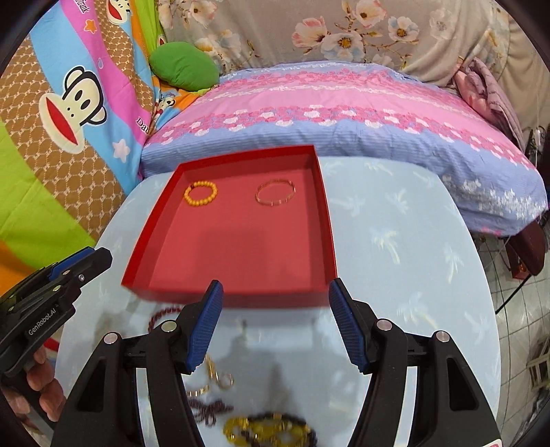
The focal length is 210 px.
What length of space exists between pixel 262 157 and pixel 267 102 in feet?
0.97

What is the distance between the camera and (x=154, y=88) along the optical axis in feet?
1.88

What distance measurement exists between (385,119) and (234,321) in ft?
1.61

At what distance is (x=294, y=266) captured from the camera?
0.24m

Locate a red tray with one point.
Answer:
[325,220]

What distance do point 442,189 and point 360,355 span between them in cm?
35.7

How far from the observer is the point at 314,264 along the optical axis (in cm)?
23.7

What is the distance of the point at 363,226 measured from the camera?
0.854 feet

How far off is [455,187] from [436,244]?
0.25m

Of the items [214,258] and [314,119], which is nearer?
[214,258]

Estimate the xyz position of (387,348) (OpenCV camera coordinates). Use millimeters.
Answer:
(40, 42, 60)

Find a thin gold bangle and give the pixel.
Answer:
[275, 191]

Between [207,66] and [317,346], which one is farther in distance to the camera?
[207,66]

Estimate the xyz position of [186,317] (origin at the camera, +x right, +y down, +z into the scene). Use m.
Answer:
(-0.039, 0.038, 0.082)

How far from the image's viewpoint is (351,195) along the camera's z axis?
297 mm

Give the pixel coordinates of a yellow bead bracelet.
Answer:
(200, 194)

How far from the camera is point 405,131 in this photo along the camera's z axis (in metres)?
0.36

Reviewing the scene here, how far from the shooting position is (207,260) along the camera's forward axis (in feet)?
0.86

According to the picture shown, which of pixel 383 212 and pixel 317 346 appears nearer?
pixel 317 346

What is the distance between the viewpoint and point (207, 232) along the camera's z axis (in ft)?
0.96
